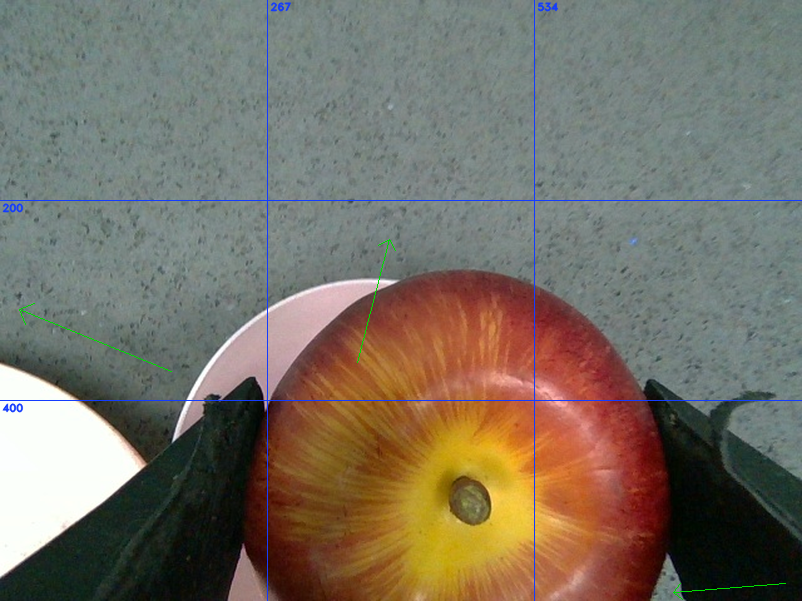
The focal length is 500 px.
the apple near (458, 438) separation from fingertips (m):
0.028
